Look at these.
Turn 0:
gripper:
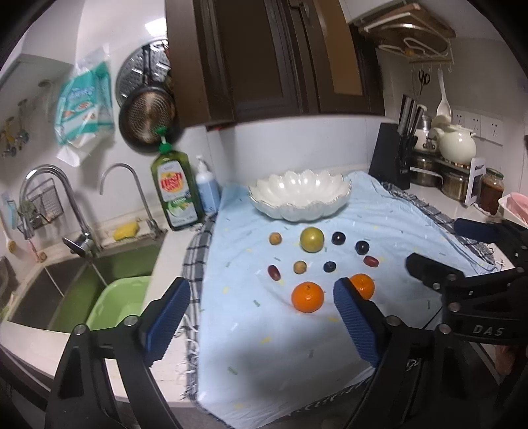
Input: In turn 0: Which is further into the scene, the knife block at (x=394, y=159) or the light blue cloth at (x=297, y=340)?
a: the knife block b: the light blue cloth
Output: a
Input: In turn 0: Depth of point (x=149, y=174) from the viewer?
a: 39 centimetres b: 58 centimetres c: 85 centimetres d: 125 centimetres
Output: b
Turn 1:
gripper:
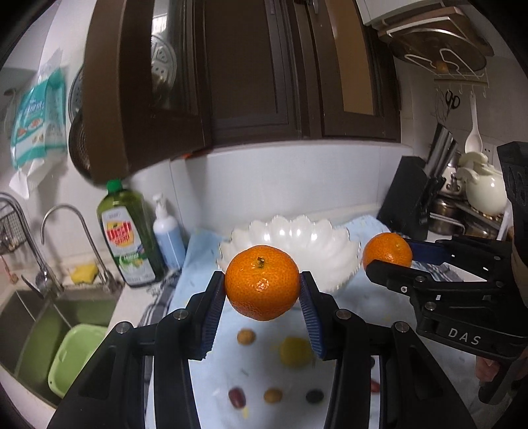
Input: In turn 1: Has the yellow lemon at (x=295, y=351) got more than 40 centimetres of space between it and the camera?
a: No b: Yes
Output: a
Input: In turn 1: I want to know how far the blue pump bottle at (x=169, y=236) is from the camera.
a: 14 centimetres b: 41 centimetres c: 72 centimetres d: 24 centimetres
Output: b
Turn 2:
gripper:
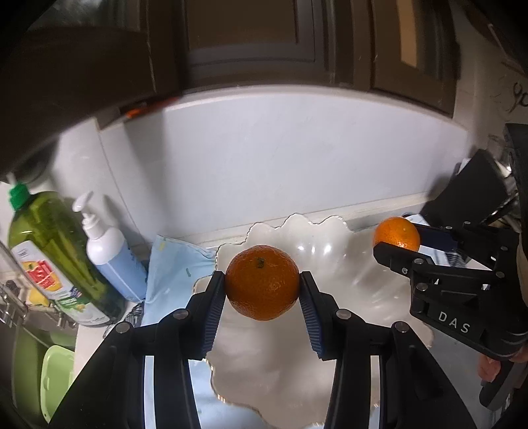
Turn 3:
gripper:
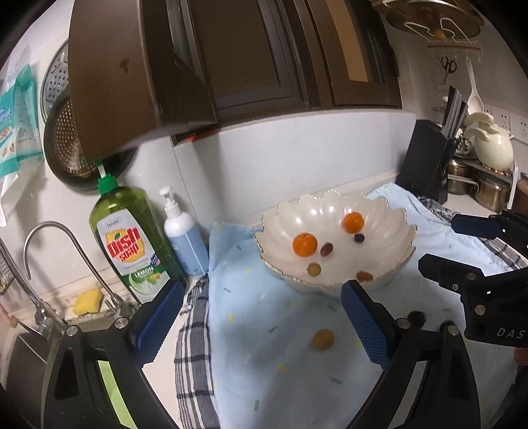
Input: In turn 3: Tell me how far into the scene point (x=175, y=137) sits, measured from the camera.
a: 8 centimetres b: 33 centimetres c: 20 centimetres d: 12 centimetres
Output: b
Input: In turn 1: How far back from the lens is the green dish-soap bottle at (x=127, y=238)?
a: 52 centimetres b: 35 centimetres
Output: b
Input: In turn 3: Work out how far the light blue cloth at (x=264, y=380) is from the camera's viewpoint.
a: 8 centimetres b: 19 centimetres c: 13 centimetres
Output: b
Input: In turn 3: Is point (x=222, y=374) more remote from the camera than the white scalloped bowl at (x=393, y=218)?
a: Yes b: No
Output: b
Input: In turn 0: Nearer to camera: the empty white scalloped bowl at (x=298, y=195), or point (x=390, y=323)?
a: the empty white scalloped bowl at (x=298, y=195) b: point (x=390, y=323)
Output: b
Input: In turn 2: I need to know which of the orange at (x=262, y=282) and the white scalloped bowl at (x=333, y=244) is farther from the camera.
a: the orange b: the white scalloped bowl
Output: b
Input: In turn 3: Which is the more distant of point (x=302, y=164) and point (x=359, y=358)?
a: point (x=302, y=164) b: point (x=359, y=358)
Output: a
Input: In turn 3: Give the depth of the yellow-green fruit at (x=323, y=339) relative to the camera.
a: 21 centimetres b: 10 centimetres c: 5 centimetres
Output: a
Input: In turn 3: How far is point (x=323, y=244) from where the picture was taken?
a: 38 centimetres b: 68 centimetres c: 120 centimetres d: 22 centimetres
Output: a
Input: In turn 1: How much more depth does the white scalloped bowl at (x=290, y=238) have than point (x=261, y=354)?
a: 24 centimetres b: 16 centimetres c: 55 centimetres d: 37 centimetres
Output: a
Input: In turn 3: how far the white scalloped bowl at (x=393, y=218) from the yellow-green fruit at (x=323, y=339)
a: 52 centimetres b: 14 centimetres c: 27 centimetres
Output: c
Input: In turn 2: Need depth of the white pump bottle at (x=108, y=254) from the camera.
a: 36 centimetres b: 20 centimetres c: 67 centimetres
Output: b
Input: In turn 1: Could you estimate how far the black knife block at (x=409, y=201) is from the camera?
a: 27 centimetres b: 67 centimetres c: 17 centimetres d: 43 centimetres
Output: d
